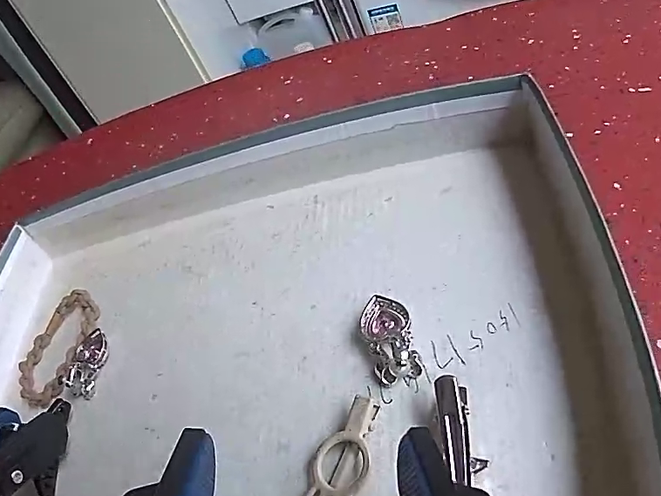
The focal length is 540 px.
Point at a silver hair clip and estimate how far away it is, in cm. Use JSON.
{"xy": [387, 337], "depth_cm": 18.2}
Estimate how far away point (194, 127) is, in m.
0.345
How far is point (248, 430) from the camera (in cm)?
18.9
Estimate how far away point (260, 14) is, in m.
1.081
